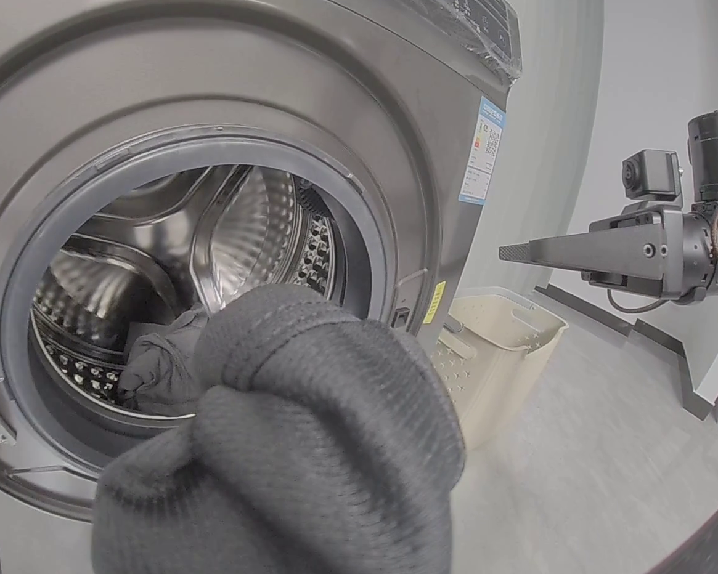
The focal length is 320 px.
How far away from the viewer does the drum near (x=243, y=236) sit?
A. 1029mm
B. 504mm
B
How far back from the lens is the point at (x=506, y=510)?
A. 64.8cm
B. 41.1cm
A
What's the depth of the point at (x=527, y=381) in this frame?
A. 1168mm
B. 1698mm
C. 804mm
C
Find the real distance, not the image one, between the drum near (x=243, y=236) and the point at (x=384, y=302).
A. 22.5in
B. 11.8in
B
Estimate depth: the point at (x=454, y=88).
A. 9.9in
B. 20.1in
A
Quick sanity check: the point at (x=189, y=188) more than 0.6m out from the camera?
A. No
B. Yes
A
